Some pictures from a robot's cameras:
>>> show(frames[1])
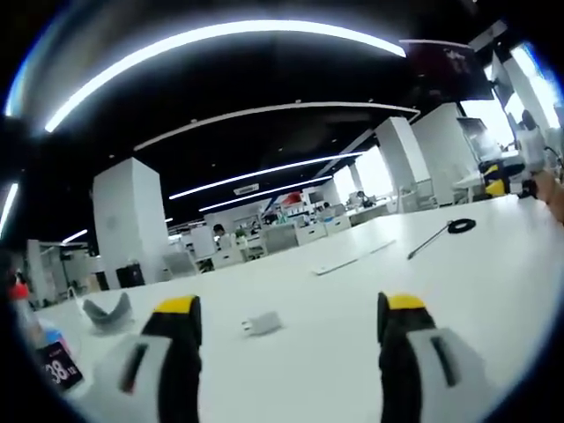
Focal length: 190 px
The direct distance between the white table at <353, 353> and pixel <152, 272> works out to 2.84 metres.
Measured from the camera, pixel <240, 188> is 4.91 metres away.
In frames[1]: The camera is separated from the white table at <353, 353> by 0.15 metres.
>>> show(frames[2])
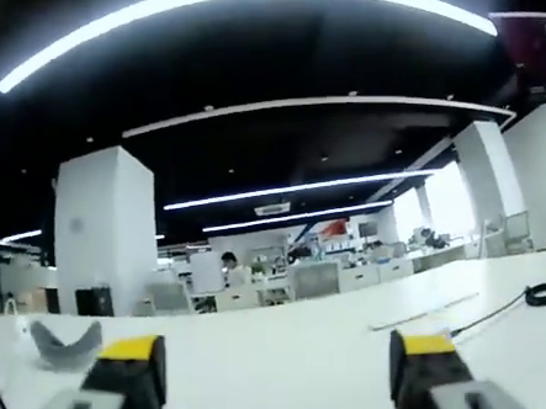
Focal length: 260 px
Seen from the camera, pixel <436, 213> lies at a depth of 5.67 metres.
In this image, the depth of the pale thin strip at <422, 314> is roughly 0.45 metres.
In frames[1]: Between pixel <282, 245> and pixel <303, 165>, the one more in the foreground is pixel <282, 245>.
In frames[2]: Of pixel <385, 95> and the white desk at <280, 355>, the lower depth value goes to the white desk at <280, 355>.
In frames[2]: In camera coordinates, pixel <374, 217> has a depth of 5.43 metres.
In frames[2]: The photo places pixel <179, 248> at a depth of 4.84 metres.
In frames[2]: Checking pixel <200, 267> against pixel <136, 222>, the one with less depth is pixel <200, 267>.
